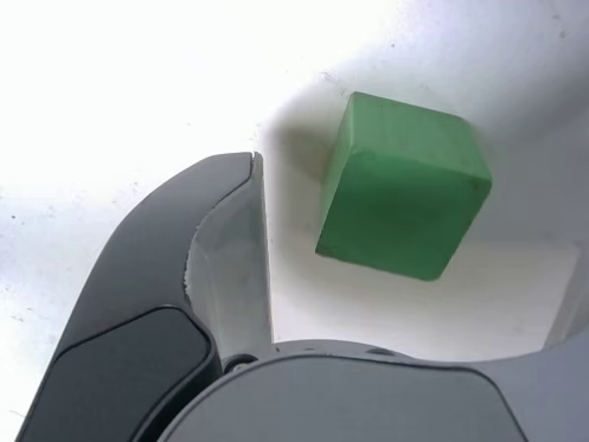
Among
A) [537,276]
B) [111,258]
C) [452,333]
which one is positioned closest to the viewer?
[111,258]

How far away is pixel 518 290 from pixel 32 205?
0.213 meters

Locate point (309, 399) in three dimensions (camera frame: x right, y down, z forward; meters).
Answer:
(0.002, 0.022, 0.057)

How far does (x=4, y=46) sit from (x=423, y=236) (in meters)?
0.158

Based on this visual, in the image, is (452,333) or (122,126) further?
(452,333)

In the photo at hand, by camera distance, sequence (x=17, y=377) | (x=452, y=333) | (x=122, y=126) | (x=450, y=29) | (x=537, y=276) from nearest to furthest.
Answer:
1. (x=450, y=29)
2. (x=122, y=126)
3. (x=537, y=276)
4. (x=452, y=333)
5. (x=17, y=377)

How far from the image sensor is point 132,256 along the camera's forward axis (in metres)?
0.083

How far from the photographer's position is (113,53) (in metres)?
0.154

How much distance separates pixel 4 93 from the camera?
167mm

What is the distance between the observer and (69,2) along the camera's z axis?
0.476 feet

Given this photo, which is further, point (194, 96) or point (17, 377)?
point (17, 377)

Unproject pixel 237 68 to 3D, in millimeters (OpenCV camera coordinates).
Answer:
(-19, -52, 154)

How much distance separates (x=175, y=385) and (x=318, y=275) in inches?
5.74

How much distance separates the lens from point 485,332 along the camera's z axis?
0.712ft

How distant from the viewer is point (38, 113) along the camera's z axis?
0.560 feet

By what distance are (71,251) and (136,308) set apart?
0.531 ft

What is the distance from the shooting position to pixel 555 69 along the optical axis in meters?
0.146

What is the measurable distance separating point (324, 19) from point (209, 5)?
0.121 ft

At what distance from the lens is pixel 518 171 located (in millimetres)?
168

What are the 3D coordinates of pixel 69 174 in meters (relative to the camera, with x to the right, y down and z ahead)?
(-0.095, -0.019, 0.187)

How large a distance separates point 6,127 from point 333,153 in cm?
13.1

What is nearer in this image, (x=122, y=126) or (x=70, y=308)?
(x=122, y=126)

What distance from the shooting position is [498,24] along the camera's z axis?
140mm
